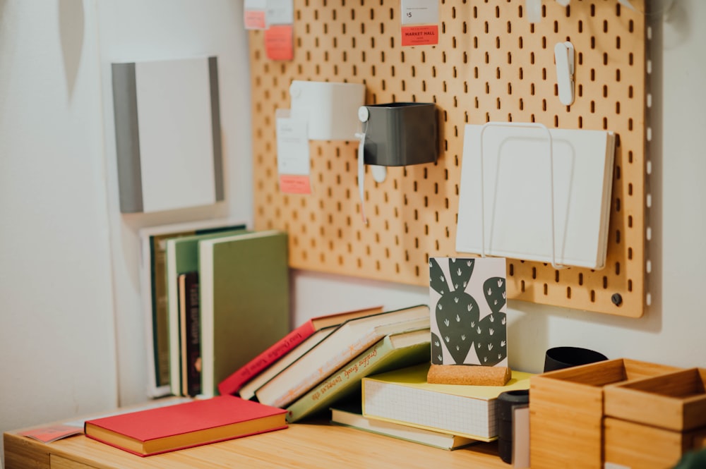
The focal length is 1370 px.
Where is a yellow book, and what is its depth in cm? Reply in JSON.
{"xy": [435, 401], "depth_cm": 146.7}
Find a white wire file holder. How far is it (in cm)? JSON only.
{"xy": [551, 178], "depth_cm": 146.4}
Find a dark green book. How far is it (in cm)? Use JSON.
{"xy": [241, 300], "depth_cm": 172.0}
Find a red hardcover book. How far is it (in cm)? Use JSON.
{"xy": [185, 425], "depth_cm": 152.2}
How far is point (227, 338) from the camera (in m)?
1.710
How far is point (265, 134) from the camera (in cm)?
179.4
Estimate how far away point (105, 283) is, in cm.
166.6
